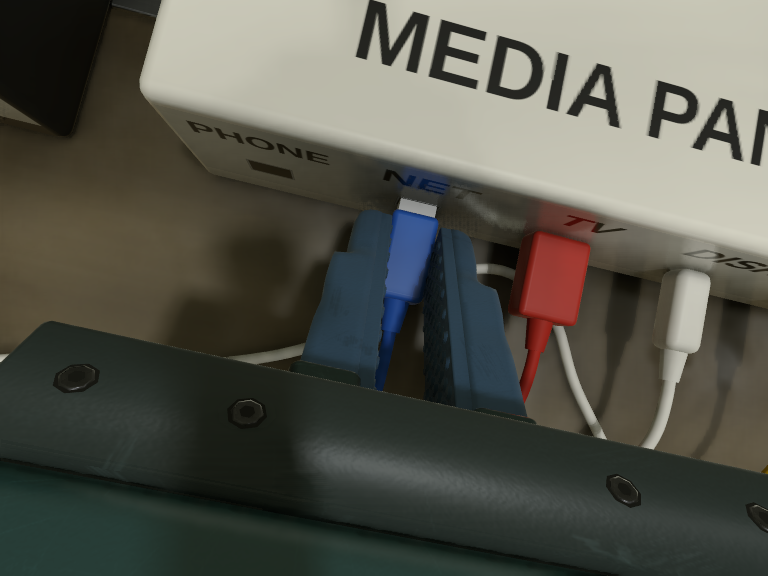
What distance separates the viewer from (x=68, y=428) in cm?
5.2

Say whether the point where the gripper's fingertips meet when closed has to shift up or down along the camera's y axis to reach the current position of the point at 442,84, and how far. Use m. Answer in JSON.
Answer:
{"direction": "up", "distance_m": 0.038}

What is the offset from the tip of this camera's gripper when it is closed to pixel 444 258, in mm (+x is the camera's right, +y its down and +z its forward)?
(9, 5, -21)

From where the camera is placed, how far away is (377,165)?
0.412 ft

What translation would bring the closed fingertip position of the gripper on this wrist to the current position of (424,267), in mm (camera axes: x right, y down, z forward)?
(5, 7, -6)

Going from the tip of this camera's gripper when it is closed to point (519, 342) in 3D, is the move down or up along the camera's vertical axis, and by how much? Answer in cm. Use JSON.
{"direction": "down", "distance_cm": 3.5}

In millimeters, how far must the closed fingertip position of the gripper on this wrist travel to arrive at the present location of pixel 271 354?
64

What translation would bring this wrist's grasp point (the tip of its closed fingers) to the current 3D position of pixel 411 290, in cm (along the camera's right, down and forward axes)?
(0.1, 1.4, -0.7)

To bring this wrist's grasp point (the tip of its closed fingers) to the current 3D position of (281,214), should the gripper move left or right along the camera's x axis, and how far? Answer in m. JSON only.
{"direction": "left", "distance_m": 0.047}

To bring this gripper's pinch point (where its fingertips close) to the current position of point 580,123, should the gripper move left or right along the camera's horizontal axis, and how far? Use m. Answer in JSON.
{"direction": "right", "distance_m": 0.043}

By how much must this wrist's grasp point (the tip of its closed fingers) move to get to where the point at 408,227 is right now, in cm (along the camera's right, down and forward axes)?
(0.0, -0.6, -0.5)

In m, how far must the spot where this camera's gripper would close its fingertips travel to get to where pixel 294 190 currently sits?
0.05

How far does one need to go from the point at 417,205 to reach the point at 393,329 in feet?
0.13

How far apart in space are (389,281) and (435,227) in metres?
0.02

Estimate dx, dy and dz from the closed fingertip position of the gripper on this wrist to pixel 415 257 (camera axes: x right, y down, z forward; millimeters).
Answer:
(2, 4, -6)

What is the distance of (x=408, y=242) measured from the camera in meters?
0.15

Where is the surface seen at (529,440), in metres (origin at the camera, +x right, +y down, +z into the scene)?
(0.020, 0.021, 0.066)

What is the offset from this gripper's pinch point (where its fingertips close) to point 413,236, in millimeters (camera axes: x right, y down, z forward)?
(1, -3, -5)

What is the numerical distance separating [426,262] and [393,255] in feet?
0.03

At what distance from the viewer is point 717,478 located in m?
0.07
